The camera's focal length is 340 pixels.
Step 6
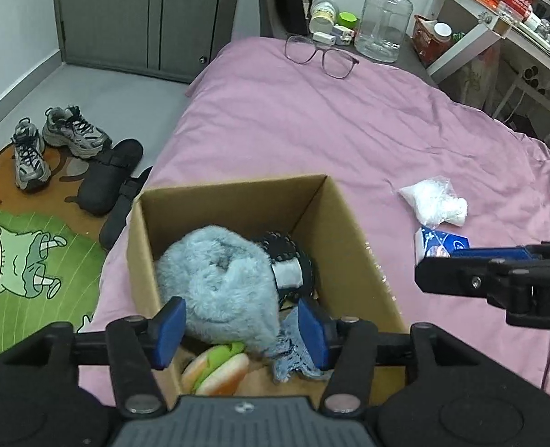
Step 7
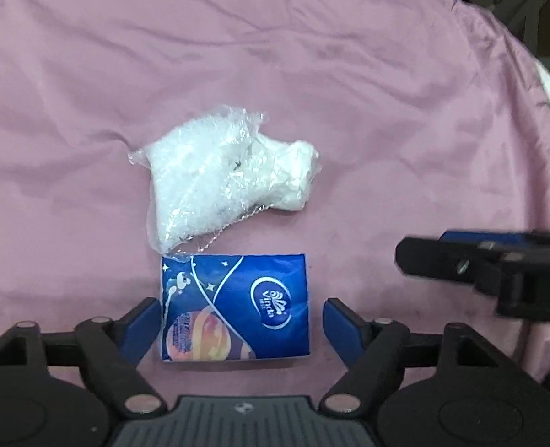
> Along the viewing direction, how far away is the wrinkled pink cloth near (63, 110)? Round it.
0.18 m
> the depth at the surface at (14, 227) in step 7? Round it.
0.15 m
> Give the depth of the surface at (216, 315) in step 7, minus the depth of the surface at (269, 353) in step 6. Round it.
-0.12 m
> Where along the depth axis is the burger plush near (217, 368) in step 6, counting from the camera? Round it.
0.21 m
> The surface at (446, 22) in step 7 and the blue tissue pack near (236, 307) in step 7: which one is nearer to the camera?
The blue tissue pack near (236, 307) in step 7
